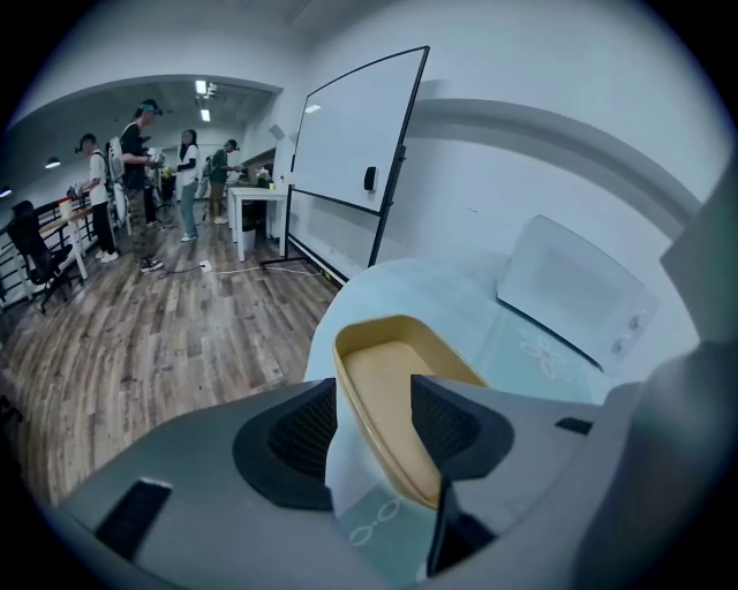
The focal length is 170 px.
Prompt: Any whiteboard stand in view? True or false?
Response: True

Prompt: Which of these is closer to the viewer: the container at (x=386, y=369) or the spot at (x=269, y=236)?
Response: The container at (x=386, y=369)

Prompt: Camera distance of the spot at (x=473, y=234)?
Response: 769 mm

